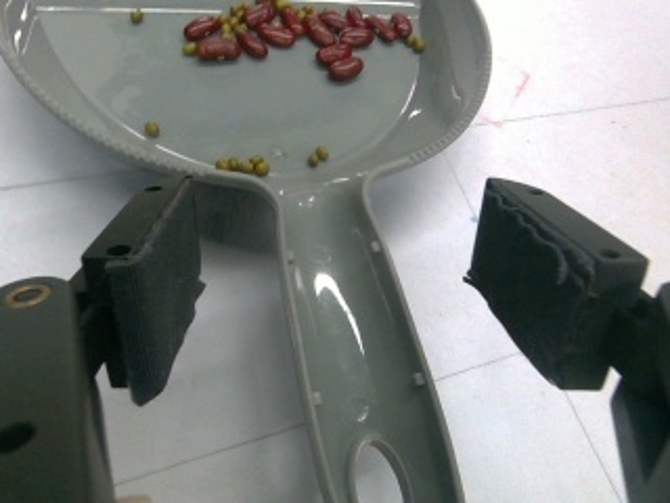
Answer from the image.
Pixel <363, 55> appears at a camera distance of 7.9 inches.
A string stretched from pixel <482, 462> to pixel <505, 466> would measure 0.3 inches.
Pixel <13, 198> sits 5.3 inches from the camera.
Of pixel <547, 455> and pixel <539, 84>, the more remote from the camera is pixel <539, 84>.
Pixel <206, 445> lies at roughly 4.6 inches from the camera.
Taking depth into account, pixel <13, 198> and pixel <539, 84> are 8.7 inches apart.
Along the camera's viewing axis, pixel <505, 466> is 5.3 inches out.
